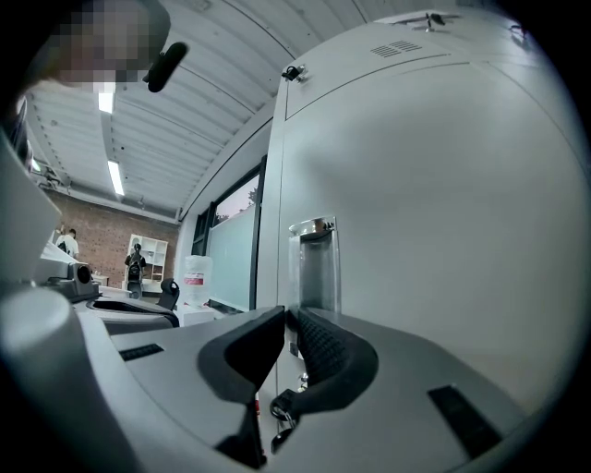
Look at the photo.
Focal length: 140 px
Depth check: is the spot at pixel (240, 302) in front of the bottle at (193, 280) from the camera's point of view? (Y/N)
N
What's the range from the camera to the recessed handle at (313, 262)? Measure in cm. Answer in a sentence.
Measured from the camera, the recessed handle at (313, 262) is 10.9 centimeters away.
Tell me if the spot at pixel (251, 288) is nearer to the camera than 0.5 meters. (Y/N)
N
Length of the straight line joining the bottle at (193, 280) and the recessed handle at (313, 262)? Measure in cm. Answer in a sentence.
distance from the bottle at (193, 280) to the recessed handle at (313, 262) is roughly 133.3 centimeters
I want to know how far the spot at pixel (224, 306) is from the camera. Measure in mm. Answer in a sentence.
The depth of the spot at pixel (224, 306) is 1583 millimeters.
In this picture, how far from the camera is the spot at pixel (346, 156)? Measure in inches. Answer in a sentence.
The depth of the spot at pixel (346, 156) is 4.4 inches.
